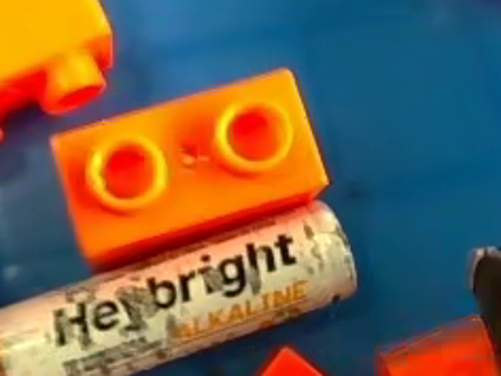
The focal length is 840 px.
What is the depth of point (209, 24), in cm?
12.4
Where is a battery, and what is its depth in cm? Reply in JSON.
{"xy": [170, 304], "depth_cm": 10.9}
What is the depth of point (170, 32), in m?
0.123
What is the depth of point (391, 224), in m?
0.121
